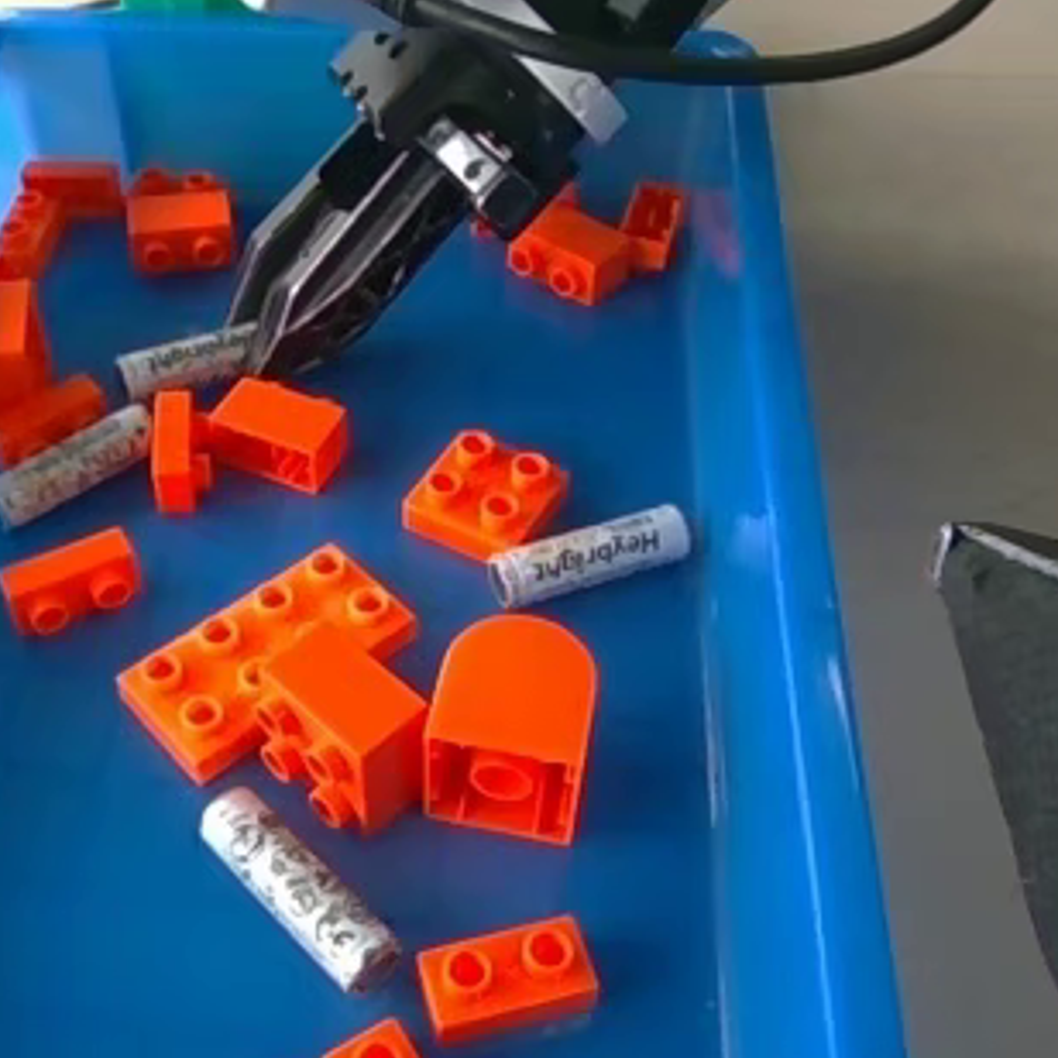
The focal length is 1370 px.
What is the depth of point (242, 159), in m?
0.41
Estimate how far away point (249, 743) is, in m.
0.28
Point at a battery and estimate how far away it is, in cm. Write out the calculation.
Location: (245, 833)
Endpoints: (210, 802), (382, 975)
Size in pixels = sqrt((382 - 210)**2 + (975 - 802)**2) = 244 px
Actual size ~ 4.7 cm
Depth = focal length * actual size / size in pixels = 1370 * 4.7 / 244 = 26.4 cm
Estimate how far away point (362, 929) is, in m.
0.24
